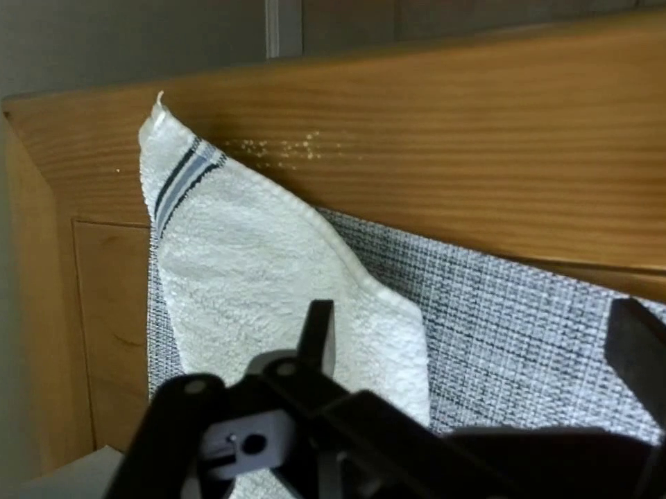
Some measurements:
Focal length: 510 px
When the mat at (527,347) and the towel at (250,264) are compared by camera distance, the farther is the towel.
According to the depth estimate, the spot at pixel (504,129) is 17.9 cm from the camera.
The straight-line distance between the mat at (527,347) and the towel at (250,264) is 12.0 cm.
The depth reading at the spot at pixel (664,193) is 15.3 cm.
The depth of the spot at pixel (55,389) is 40.6 cm.
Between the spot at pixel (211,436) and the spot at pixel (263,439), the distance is 2.0 cm.
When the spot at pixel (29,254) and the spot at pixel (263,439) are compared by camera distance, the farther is the spot at pixel (29,254).
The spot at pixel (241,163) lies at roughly 25.7 cm from the camera.
